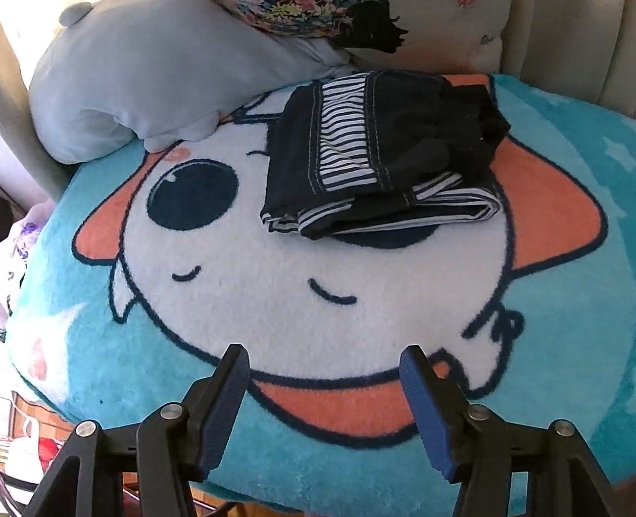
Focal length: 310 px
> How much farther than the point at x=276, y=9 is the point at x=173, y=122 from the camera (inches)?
3.0 in
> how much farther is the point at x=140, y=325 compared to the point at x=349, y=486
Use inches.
2.8 in
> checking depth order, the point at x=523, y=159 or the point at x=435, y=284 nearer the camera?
the point at x=435, y=284
